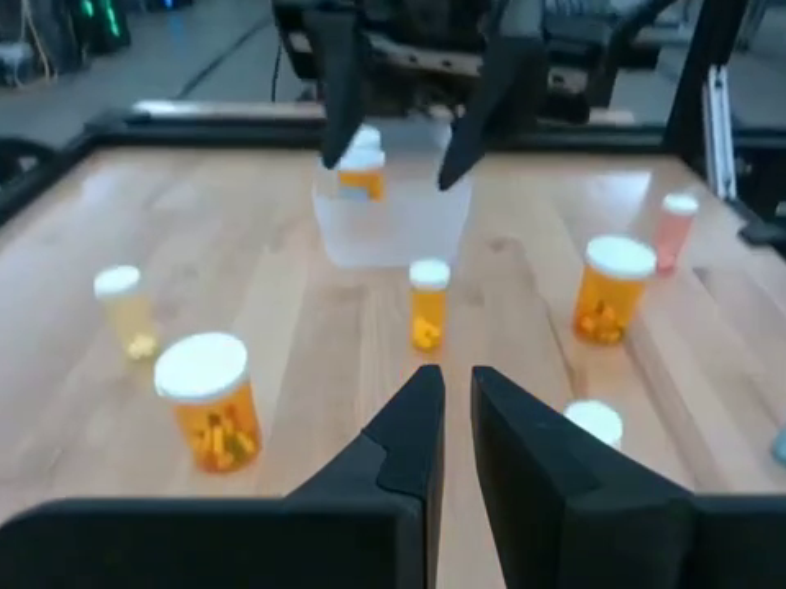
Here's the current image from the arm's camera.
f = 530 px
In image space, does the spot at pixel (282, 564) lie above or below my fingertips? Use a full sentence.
In the picture, the spot at pixel (282, 564) is below the fingertips.

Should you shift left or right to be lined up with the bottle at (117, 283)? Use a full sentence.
In the photo, the bottle at (117, 283) is found to the left of the gripper.

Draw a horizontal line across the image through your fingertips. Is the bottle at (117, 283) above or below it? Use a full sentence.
The bottle at (117, 283) appears above the fingertips in the image.

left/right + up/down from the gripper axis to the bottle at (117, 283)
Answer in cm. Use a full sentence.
The in-plane displacement from the gripper axis to the bottle at (117, 283) amounts to 19.0 cm left and 4.5 cm down.

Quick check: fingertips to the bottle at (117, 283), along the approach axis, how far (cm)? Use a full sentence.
Counting only the direction the gripper points, the bottle at (117, 283) is ahead of the jaw tips by 20.9 cm.

